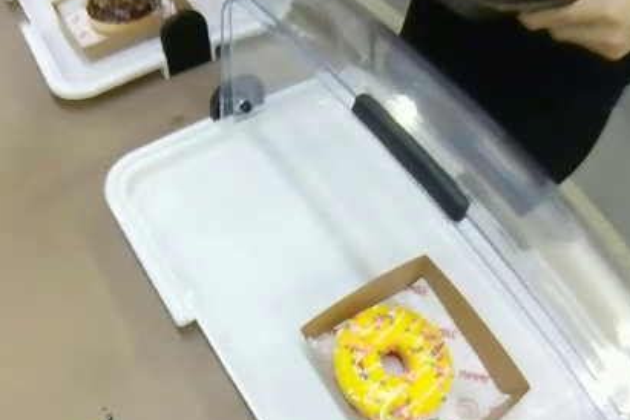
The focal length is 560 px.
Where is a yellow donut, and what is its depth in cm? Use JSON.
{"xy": [382, 331], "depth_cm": 41.0}
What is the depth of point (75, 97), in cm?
54.7
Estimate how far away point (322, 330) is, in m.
0.437
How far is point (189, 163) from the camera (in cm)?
52.2
